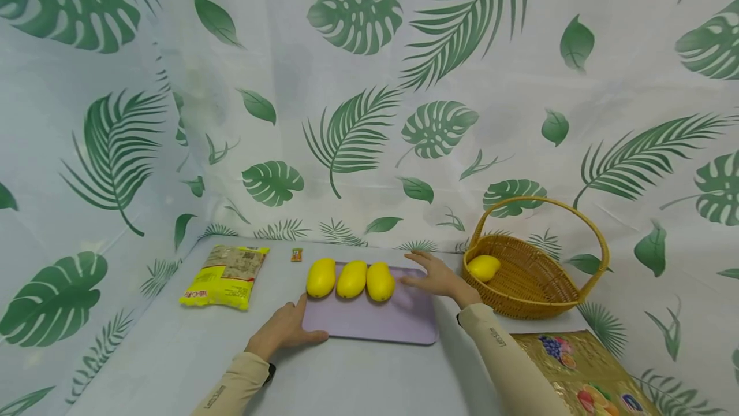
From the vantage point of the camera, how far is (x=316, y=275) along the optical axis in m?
0.671

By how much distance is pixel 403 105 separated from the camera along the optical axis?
1.730 feet

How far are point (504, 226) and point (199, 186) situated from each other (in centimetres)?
78.8

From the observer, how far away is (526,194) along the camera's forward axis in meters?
0.658

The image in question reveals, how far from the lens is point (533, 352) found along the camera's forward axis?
21.78 inches

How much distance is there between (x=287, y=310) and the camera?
0.560 meters

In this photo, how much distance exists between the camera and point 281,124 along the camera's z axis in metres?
0.584

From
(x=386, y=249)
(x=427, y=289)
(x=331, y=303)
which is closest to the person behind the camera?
(x=427, y=289)

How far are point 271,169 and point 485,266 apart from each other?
0.605 metres

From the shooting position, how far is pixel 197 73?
517 mm

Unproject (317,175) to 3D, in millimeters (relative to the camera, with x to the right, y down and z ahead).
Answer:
(-95, -86, 657)

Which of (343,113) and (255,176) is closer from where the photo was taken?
(343,113)

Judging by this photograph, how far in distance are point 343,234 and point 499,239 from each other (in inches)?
17.65

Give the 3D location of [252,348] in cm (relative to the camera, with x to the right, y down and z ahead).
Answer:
(-17.3, 25.3, 45.4)

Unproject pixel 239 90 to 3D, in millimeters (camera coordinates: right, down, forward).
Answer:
(-224, -247, 526)

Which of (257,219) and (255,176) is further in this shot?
(257,219)

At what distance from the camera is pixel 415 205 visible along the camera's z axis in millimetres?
700

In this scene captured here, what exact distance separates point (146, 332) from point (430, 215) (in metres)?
0.684

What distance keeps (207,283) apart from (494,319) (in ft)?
1.912

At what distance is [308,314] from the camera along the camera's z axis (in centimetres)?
62.0

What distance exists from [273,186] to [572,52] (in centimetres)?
64.7

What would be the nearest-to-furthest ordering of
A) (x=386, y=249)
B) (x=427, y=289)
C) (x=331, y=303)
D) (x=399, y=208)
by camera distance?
(x=427, y=289)
(x=331, y=303)
(x=399, y=208)
(x=386, y=249)

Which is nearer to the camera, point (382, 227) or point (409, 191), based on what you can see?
point (409, 191)
